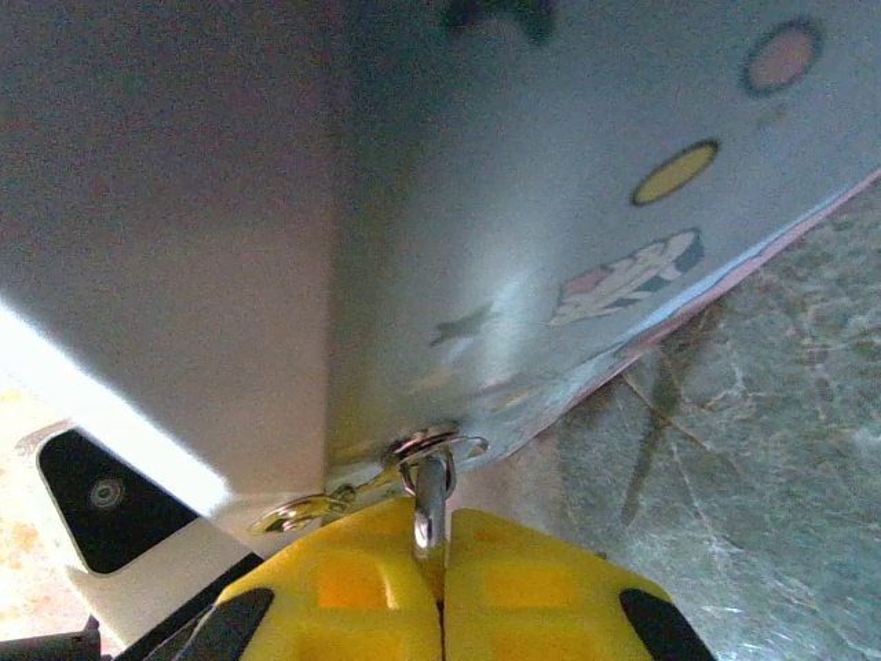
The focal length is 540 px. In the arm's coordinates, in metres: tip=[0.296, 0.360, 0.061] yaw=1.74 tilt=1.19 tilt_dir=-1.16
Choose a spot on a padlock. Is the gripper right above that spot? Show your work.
Padlock: pixel (431, 499)
Going straight down, the gripper lands at: (643, 453)
Offset right in the image ~ 0.001 m
Offset up in the image ~ 0.013 m (as if seen from straight overhead; perspective puts the point's pixel below the landing spot)
Image right, in the arm's axes = (cos(yaw), sin(yaw)) = (cos(1.74), sin(1.74)) = (-0.168, 0.986)
Image up, in the arm's axes = (-sin(yaw), cos(yaw)) = (-0.986, -0.168)
Move = offset right * image right + offset up * image up = 0.001 * (-0.168, 0.986) + 0.013 * (-0.986, -0.168) = (-0.013, -0.001) m
Goal = tip + move = (0.296, 0.360) + (-0.013, -0.001) = (0.283, 0.359) m
Length of the move = sqrt((-0.013)**2 + (-0.001)**2) = 0.013 m
Lined up (within 0.02 m)? 0.013 < 0.02, so yes
